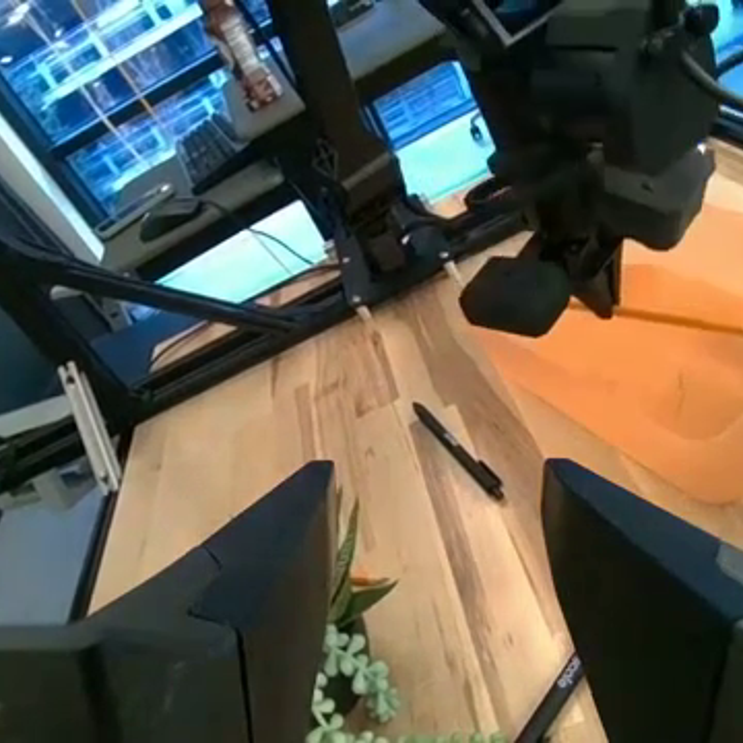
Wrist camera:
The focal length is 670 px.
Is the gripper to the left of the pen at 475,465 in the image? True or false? true
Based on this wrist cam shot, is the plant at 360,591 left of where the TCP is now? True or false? true
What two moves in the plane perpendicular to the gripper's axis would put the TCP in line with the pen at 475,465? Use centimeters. 5.5 cm to the right, 18.0 cm down
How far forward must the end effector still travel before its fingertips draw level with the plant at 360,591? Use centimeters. about 21.4 cm
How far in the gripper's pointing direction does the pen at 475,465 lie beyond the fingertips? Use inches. about 13.3 in
